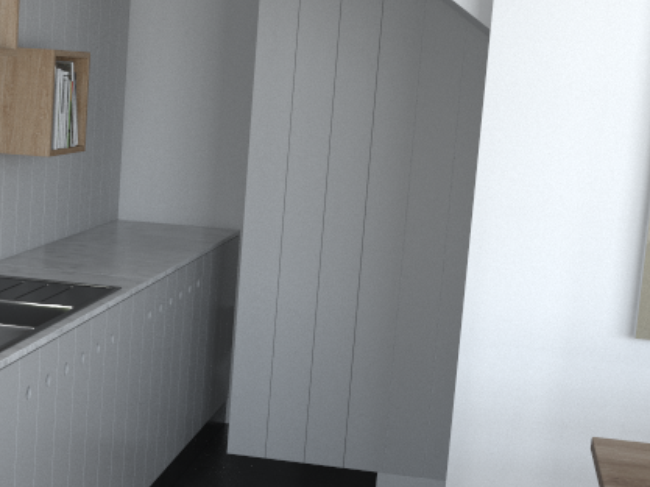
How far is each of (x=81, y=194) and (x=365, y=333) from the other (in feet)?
4.36

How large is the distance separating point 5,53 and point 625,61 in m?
1.70

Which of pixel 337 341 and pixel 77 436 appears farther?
pixel 337 341

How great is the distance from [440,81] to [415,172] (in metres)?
0.34

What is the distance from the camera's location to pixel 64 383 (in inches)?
145

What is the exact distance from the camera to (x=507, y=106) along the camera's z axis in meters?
3.91

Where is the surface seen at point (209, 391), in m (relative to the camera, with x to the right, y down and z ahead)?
(-0.49, 0.62, 5.79)

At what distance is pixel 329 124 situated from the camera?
519cm

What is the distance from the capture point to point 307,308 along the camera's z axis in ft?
17.3

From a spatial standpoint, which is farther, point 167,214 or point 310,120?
point 167,214

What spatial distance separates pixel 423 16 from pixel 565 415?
1753 mm

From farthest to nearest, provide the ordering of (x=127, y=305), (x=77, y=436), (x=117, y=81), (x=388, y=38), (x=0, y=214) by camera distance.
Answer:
(x=117, y=81), (x=388, y=38), (x=0, y=214), (x=127, y=305), (x=77, y=436)

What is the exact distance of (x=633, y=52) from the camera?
3.86 m

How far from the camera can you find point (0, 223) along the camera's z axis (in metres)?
4.70

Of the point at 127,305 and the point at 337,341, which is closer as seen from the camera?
the point at 127,305

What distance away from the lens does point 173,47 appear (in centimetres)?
611

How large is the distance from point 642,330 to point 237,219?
8.62 feet

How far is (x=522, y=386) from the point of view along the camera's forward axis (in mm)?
3996

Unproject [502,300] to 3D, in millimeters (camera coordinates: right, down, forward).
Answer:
(495, 162, 3974)

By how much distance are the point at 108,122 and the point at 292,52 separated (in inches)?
44.1

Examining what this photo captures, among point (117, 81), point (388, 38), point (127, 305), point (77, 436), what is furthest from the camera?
point (117, 81)

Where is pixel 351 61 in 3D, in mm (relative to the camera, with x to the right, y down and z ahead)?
(89, -669, 5159)

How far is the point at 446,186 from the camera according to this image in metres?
5.17
